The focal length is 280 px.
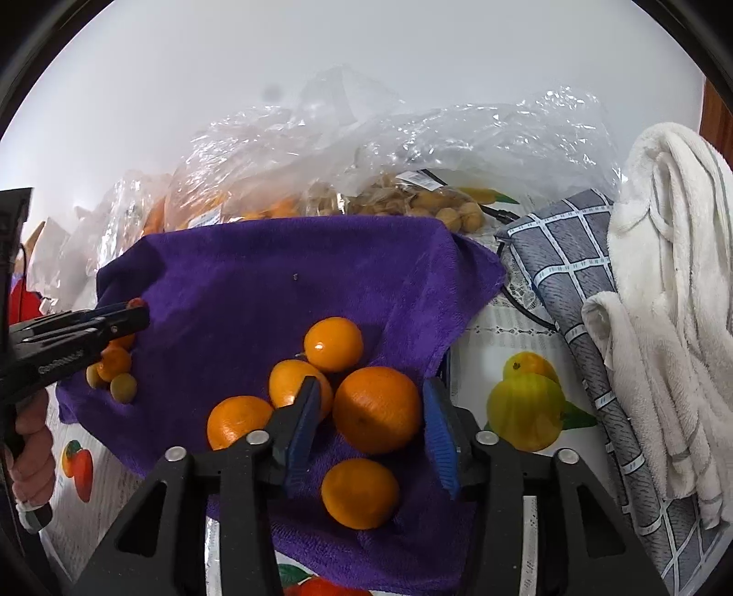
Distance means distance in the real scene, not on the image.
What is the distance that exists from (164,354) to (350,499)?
186mm

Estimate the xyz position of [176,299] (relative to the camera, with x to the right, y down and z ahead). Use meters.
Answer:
(-0.184, -0.011, 0.220)

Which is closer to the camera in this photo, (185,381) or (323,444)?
(323,444)

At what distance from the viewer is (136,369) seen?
0.17m

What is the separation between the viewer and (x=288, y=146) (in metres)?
0.22

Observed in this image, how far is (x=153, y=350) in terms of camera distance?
0.18m

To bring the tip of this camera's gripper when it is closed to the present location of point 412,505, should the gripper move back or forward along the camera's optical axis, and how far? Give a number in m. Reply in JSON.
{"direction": "back", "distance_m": 0.035}

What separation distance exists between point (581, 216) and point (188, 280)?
350mm

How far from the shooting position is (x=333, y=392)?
149 millimetres

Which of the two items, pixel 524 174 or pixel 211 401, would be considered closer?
pixel 211 401

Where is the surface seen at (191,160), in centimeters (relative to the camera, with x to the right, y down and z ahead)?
(-20.1, -16.9, 23.5)

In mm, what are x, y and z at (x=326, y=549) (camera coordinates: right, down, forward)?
(-17, 91, 78)

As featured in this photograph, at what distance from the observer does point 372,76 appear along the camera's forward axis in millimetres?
206

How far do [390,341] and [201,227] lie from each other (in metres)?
0.21

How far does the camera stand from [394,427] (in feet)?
0.35

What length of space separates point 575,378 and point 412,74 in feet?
0.96

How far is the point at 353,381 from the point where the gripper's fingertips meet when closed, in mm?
15

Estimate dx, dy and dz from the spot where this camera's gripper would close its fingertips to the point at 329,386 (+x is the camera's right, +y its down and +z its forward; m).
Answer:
(-0.022, 0.000, 0.005)

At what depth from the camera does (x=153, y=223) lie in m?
0.26

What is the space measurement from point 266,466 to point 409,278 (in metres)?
0.15

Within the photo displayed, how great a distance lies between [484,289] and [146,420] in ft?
0.87

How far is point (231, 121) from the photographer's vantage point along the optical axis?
21.8 cm

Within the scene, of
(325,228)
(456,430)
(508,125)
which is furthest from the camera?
(325,228)

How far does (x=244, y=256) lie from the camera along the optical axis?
0.766 ft

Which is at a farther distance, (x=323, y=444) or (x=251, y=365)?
(x=251, y=365)

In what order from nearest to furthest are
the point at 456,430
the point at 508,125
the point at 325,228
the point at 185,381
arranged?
the point at 456,430 → the point at 508,125 → the point at 185,381 → the point at 325,228

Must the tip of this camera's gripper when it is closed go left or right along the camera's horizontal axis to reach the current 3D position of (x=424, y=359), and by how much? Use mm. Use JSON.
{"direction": "right", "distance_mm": 24}
